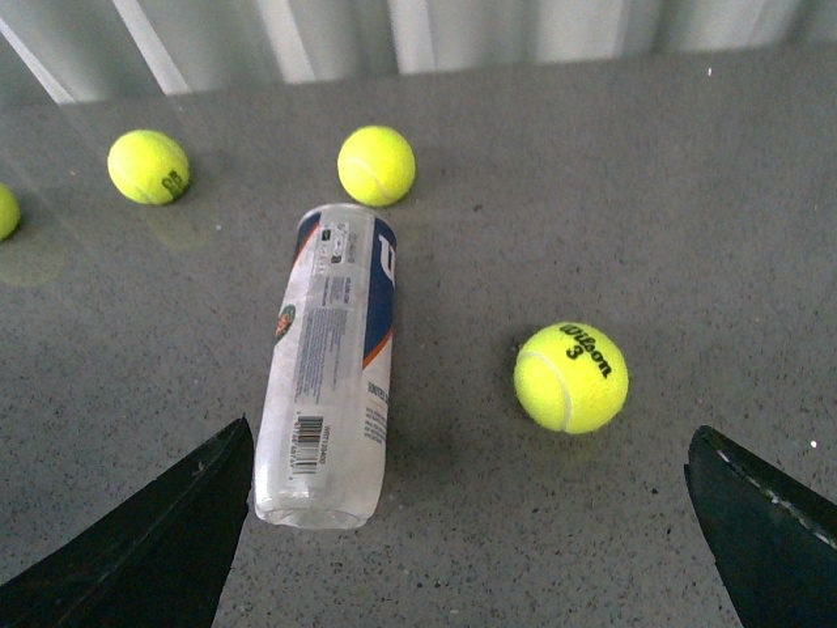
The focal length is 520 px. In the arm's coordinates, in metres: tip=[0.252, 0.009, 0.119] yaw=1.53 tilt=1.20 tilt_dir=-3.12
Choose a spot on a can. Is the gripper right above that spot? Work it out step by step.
Can: pixel (321, 448)
Where the gripper would land: (495, 624)
Error right in the image: about -0.082 m
Error up in the image: about 0.071 m
Image right, in the arm's axes = (cos(yaw), sin(yaw)) = (cos(1.53), sin(1.53)) = (0.041, 0.999)
Image up, in the arm's axes = (-sin(yaw), cos(yaw)) = (-0.999, 0.041)
Move = error right * image right + error up * image up = -0.082 * (0.041, 0.999) + 0.071 * (-0.999, 0.041) = (-0.074, -0.079) m
New position = tip + move = (0.252, 0.009) + (-0.074, -0.079) = (0.178, -0.070) m
Distance to move = sqrt((-0.074)^2 + (-0.079)^2) = 0.108 m
Lined up (within 0.02 m)? 0.108 >= 0.02, so no
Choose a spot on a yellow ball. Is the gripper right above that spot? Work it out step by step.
Yellow ball: pixel (570, 369)
Where the gripper would land: (495, 624)
Error right in the image: about 0.051 m
Error up in the image: about 0.114 m
Image right, in the arm's axes = (cos(yaw), sin(yaw)) = (cos(1.53), sin(1.53)) = (0.041, 0.999)
Image up, in the arm's axes = (-sin(yaw), cos(yaw)) = (-0.999, 0.041)
Move = error right * image right + error up * image up = 0.051 * (0.041, 0.999) + 0.114 * (-0.999, 0.041) = (-0.112, 0.056) m
New position = tip + move = (0.252, 0.009) + (-0.112, 0.056) = (0.140, 0.065) m
Distance to move = sqrt((-0.112)^2 + 0.056^2) = 0.125 m
Lined up (within 0.02 m)? 0.125 >= 0.02, so no
